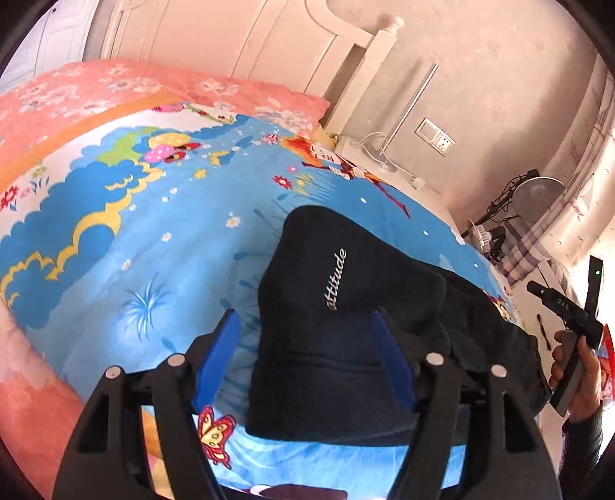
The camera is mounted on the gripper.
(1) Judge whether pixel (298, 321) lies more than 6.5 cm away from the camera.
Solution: yes
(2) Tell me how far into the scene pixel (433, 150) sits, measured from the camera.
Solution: about 84.2 cm
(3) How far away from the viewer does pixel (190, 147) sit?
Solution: about 33.6 cm
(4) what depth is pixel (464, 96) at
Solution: about 64.3 cm
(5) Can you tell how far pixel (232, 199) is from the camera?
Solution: about 28.2 cm
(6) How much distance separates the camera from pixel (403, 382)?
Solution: about 6.8 cm
